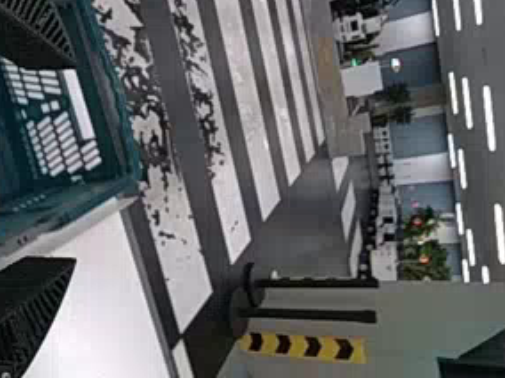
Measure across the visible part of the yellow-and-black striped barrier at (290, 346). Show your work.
Real size ~ 78.4 cm
Edges: (240, 342), (364, 352)
Apparent size = sqrt((364 - 240)**2 + (352 - 342)**2) = 124 px
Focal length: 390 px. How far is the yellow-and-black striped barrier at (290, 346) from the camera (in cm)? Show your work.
Distance from the camera = focal length * real size / apparent size = 390 * 78.4 / 124 = 246.6 cm
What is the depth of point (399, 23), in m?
12.466
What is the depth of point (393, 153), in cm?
1337.8
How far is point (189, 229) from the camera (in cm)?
220.6
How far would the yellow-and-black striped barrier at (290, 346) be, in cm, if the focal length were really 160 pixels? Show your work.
Distance from the camera = focal length * real size / apparent size = 160 * 78.4 / 124 = 101.2 cm
